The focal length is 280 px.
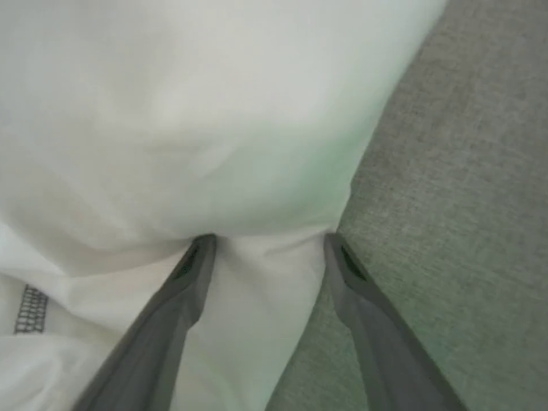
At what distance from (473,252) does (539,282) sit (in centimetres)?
2.0

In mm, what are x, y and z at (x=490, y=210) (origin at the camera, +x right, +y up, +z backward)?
(67, -1, -87)

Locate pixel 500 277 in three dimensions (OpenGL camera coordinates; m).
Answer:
(0.069, -0.022, -0.084)

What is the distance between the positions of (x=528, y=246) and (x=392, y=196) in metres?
0.042

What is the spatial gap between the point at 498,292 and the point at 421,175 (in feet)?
0.141

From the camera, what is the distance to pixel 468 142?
0.091 m

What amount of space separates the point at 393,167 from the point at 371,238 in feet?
0.081

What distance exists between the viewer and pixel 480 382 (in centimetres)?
8.2

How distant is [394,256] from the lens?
0.301 feet

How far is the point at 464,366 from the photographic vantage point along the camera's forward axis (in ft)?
0.272

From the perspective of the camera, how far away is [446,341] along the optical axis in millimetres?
85

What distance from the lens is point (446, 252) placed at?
88mm

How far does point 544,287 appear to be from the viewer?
80 millimetres

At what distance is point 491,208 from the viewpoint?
0.087 metres

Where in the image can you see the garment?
[145,142]
